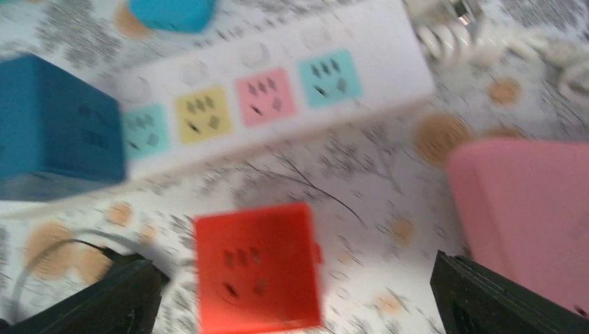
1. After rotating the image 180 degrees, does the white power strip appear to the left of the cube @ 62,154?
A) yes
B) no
A) yes
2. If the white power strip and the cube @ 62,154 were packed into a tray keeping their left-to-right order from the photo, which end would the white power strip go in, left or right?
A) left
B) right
B) right
